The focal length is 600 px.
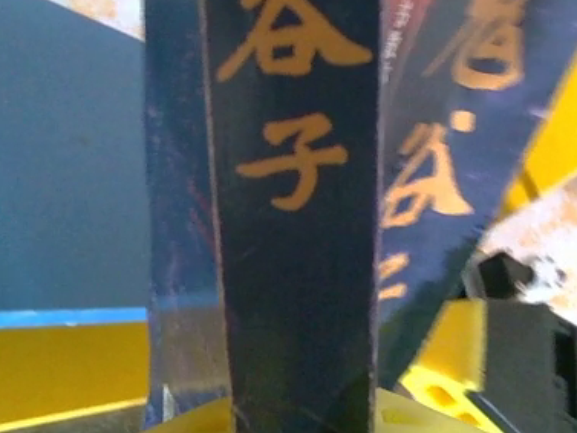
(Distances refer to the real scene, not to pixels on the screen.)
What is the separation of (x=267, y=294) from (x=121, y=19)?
0.648m

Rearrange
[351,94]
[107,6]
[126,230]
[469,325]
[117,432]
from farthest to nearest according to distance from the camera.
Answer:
[107,6] → [117,432] → [126,230] → [469,325] → [351,94]

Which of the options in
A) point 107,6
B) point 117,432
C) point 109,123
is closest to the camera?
point 109,123

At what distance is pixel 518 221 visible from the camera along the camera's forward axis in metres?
0.699

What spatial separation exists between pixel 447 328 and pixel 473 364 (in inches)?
0.62

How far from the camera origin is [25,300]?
8.86 inches

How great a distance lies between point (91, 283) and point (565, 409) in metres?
0.187

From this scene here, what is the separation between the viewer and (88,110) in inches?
12.50

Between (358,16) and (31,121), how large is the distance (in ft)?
0.891

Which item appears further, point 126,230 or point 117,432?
point 117,432

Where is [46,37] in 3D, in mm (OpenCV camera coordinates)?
(-130, -97, 325)

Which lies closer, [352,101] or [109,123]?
[352,101]

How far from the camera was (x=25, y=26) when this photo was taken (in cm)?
31.6

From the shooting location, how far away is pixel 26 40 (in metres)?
0.311

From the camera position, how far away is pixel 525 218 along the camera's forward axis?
2.280ft

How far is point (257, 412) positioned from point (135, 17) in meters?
0.651

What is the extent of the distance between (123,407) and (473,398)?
0.287 meters

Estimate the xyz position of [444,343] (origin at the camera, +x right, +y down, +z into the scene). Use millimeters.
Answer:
(51, 42, 197)

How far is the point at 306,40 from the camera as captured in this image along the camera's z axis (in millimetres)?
43

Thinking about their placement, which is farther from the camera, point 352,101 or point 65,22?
point 65,22

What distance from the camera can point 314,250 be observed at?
0.048 metres

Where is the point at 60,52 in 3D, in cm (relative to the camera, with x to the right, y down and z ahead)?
(-12.3, -8.9, 32.6)

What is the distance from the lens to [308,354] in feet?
0.166
